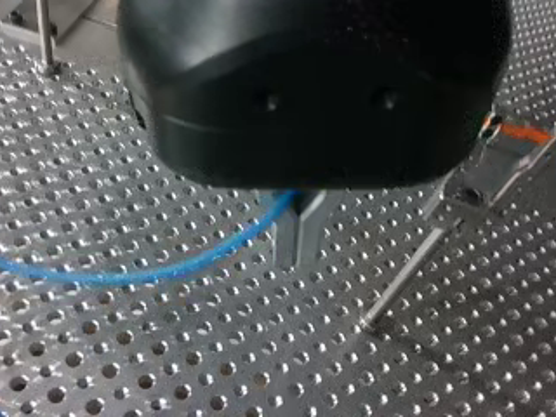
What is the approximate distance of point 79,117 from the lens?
0.392 metres

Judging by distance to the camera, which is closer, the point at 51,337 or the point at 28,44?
the point at 51,337

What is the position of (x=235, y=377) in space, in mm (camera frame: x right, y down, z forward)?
(-24, 95, 292)

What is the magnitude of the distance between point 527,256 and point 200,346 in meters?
0.264

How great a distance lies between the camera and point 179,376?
28.5 cm

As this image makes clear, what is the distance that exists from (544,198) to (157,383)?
360 mm

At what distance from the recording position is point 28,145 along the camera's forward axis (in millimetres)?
363

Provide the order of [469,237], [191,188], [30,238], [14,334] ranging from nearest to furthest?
[14,334]
[30,238]
[191,188]
[469,237]

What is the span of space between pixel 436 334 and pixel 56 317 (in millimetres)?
235

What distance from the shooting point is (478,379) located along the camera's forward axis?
1.088 ft

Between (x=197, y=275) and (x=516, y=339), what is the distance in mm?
219

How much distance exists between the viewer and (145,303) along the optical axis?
30.8cm

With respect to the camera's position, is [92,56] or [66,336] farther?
[92,56]

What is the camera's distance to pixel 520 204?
1.479 ft

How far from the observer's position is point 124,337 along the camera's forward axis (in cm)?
29.4

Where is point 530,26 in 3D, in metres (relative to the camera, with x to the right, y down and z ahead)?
(0.310, -0.223, 0.674)

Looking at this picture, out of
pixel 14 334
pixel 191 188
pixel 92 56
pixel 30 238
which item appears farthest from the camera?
pixel 92 56

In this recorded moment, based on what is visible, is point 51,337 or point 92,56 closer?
point 51,337

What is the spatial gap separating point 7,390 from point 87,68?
26.8cm

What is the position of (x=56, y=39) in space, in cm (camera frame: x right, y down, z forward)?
(-18.6, -14.2, 44.1)

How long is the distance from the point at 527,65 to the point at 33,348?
1.887 ft

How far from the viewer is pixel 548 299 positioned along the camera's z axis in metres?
0.389

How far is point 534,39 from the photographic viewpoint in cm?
65.3
